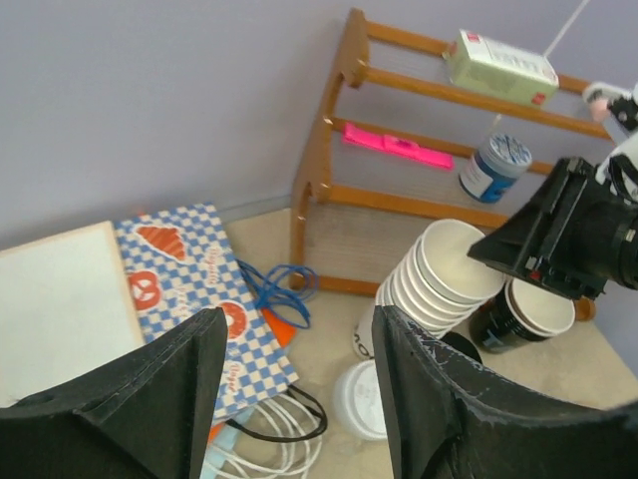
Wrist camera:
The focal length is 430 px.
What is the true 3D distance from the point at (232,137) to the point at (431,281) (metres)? 0.317 metres.
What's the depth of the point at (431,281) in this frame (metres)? 0.384 metres.
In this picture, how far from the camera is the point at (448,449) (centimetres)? 7.3 centimetres.
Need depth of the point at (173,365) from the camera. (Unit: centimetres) 9.6 centimetres.
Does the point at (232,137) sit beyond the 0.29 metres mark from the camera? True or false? True.
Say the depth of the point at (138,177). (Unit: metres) 0.531 metres.
